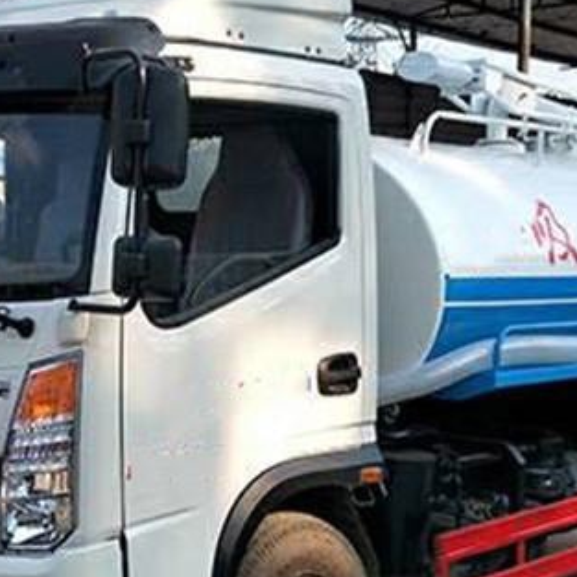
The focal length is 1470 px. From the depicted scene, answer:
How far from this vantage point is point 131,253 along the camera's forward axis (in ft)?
14.3

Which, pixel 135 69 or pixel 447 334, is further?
pixel 447 334

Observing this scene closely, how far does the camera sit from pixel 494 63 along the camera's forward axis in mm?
7249

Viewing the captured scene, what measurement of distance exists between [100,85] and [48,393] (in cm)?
96

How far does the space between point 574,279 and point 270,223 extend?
2.01m

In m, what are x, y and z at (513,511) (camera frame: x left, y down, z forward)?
(-1.03, 1.02, 6.74)

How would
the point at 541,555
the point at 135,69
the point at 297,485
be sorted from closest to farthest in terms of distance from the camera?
the point at 135,69, the point at 297,485, the point at 541,555

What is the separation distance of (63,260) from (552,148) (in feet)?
12.5

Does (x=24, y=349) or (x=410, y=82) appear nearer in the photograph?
(x=24, y=349)

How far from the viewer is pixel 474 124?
23.2 ft

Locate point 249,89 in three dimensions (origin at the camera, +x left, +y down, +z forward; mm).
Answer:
(136, -689, 5125)

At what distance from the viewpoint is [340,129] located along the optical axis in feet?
18.0

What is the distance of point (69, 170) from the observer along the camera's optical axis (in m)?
4.61

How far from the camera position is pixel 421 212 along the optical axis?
19.3 feet

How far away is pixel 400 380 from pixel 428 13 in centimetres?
1014

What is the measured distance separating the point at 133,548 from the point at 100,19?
1.71 m

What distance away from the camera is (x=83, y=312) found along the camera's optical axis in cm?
439

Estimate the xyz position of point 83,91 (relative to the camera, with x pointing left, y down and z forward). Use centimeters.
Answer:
(63, -61, 454)

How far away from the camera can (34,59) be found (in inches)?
182

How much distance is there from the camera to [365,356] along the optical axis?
551 cm

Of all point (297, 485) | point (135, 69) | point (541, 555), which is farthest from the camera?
point (541, 555)

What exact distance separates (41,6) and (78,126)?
883 millimetres

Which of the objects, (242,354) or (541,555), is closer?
(242,354)
